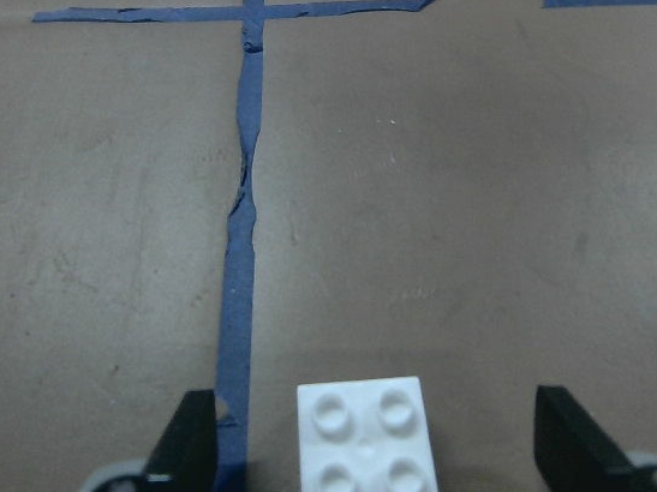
The depth at the block at <365, 443> is 134 mm.
